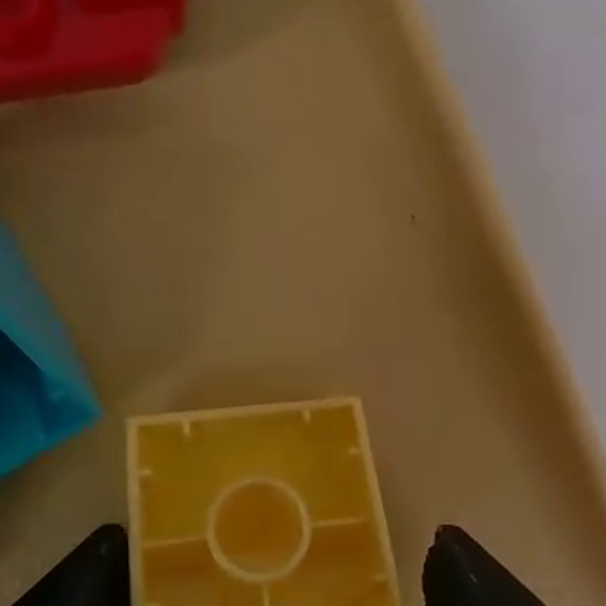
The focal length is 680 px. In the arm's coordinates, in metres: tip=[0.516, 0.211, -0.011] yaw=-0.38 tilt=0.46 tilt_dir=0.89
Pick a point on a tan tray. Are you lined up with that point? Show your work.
Tan tray: pixel (265, 224)
Going straight down, the gripper lands at: (278, 563)
Offset right in the picture ≈ -0.001 m
Offset up in the picture ≈ 0.048 m
Picture right, in the arm's axes = (cos(yaw), sin(yaw)) = (cos(-0.38), sin(-0.38)) = (0.929, -0.371)
Picture up, in the arm's axes = (-sin(yaw), cos(yaw)) = (0.371, 0.929)
Move = offset right × picture right + offset up × picture up = -0.001 × (0.929, -0.371) + 0.048 × (0.371, 0.929) = (0.017, 0.045) m
Target = tip + move = (0.516, 0.211) + (0.017, 0.045) = (0.533, 0.256) m
Distance to move = √(0.017² + 0.045²) = 0.048 m
Lined up (within 0.02 m)? 0.048 ≥ 0.02, so no
